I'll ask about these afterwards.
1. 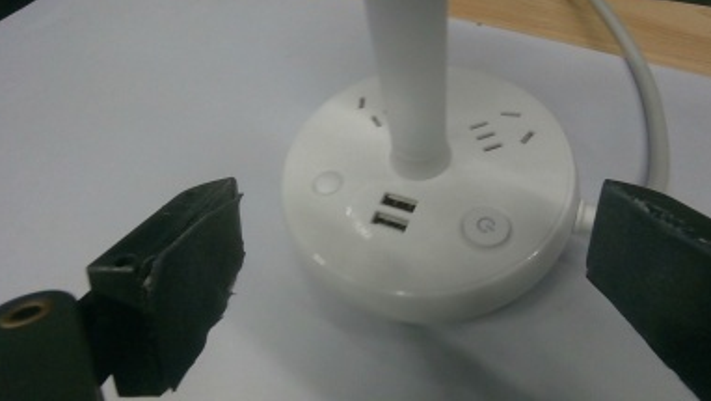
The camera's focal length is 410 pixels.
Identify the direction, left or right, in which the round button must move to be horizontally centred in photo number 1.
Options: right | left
left
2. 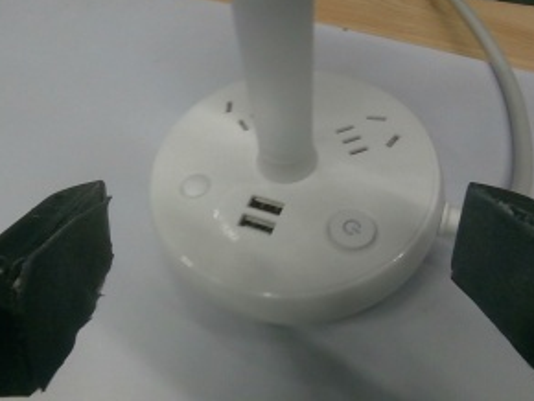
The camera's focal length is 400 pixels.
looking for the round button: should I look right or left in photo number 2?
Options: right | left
right
